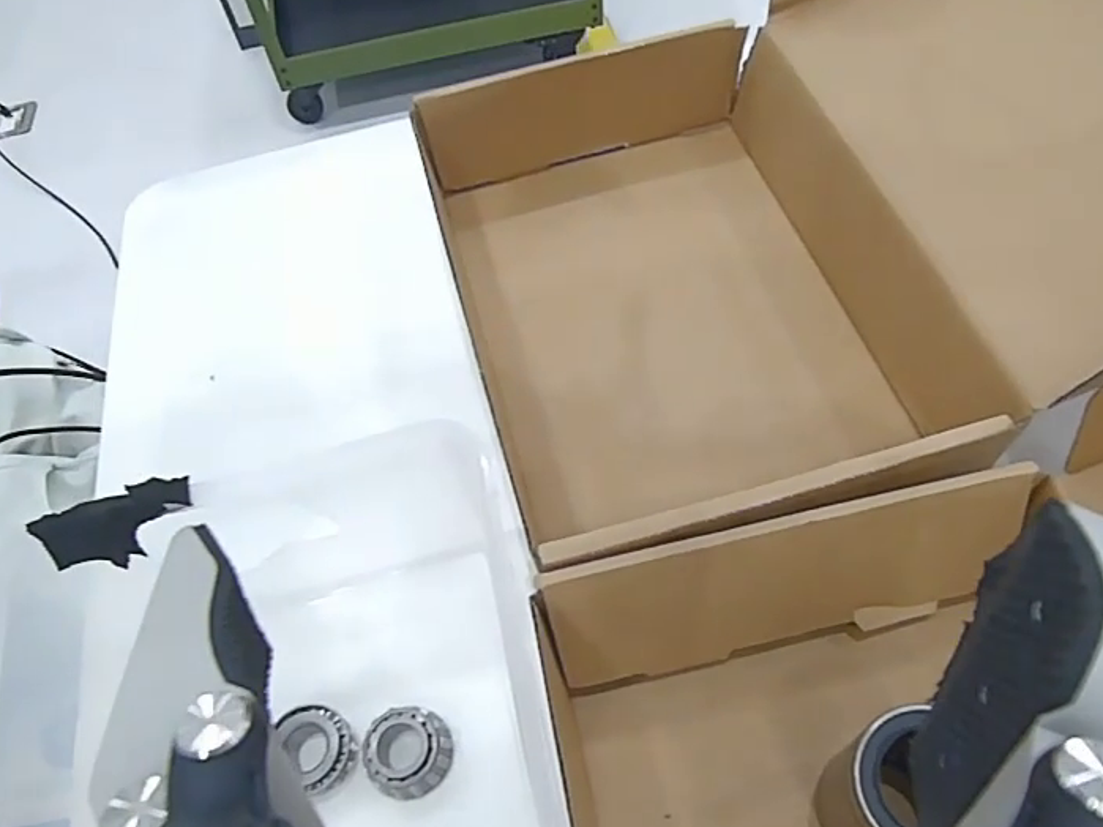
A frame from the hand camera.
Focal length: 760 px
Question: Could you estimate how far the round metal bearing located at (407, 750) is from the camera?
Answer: It's 0.325m away.

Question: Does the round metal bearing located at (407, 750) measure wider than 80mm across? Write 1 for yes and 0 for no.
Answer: 0

